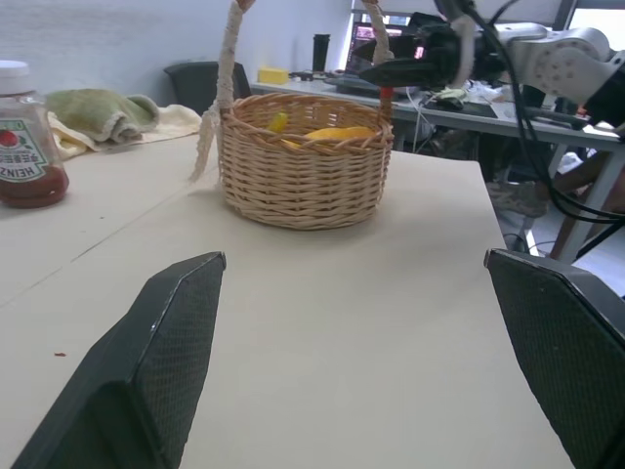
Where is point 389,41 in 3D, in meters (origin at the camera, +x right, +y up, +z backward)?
(0.084, 0.212, -0.418)

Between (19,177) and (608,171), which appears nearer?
(19,177)

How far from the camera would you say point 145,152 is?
0.57m

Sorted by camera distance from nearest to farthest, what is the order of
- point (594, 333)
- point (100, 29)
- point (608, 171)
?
point (594, 333) < point (100, 29) < point (608, 171)

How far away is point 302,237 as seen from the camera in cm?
38.1

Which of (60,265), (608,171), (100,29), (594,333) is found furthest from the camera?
(608,171)

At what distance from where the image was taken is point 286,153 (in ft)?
1.16

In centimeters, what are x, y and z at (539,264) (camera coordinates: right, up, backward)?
(4.9, -0.6, -8.2)

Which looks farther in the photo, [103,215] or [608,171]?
[608,171]

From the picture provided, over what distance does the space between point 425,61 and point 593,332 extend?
0.37m

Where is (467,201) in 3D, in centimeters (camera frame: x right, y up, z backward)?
(21.1, 4.6, -52.3)

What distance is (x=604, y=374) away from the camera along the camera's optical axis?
0.06 m

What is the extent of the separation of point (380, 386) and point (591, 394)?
7.30 inches

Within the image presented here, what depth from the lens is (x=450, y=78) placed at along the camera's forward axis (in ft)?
1.25

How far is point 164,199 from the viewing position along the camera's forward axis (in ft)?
1.40

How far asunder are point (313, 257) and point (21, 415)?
0.749ft

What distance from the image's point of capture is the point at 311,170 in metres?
0.36

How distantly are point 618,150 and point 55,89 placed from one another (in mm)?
1386

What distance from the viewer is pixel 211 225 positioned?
38.6 cm

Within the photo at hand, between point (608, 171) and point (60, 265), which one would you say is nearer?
point (60, 265)

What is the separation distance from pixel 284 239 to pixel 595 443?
12.57 inches

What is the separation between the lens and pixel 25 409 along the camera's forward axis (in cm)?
20.4

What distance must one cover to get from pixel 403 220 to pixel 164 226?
0.26 meters
